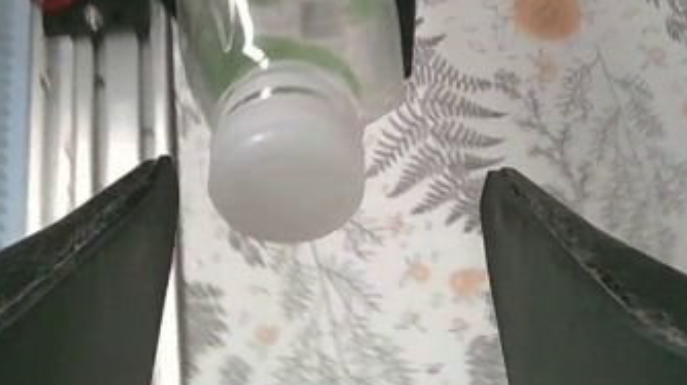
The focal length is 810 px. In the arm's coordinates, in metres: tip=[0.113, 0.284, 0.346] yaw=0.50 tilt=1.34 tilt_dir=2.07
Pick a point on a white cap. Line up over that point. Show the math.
White cap: pixel (284, 145)
Going straight down, the gripper lands at: (327, 215)
Gap right in the picture ≈ -0.009 m
Gap up in the picture ≈ 0.011 m
Picture right, in the arm's axes = (cos(yaw), sin(yaw)) = (cos(0.50), sin(0.50)) = (0.878, 0.479)
Picture up, in the arm's axes = (-sin(yaw), cos(yaw)) = (-0.479, 0.878)
Move = gap right * picture right + gap up * picture up = -0.009 * (0.878, 0.479) + 0.011 * (-0.479, 0.878) = (-0.013, 0.005) m
Target = tip + move = (0.113, 0.284) + (-0.013, 0.005) = (0.100, 0.289) m
Distance to move = sqrt((-0.013)^2 + 0.005^2) = 0.014 m
Lined up before moving (within 0.02 m)? 0.014 < 0.02, so yes
